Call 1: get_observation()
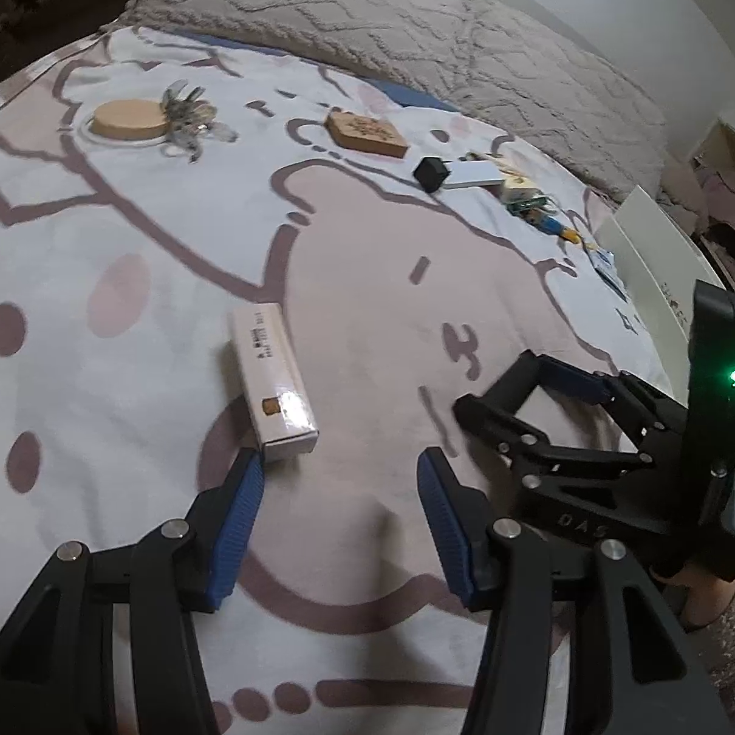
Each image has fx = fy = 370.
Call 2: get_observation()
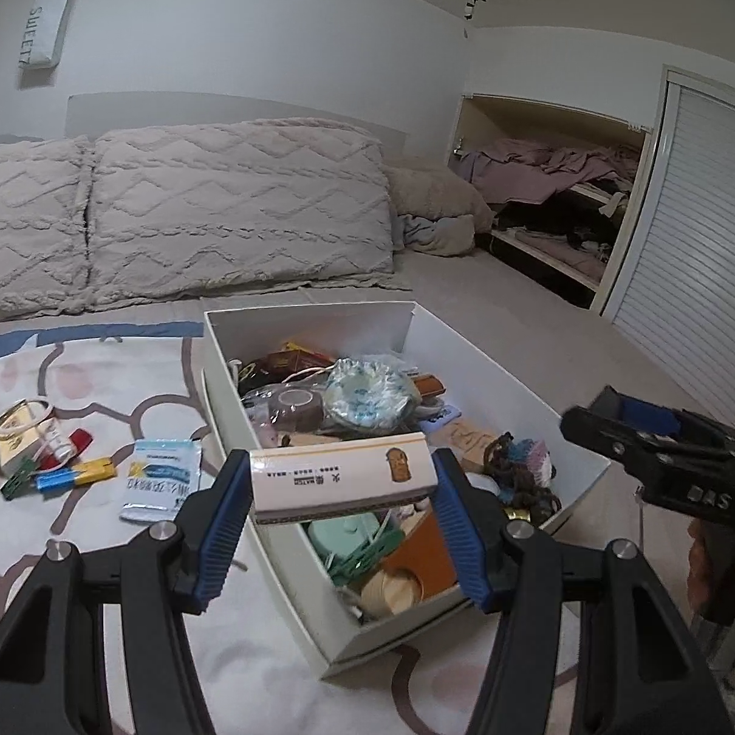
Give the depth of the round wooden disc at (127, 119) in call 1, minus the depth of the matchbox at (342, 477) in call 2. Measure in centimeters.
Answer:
9.9
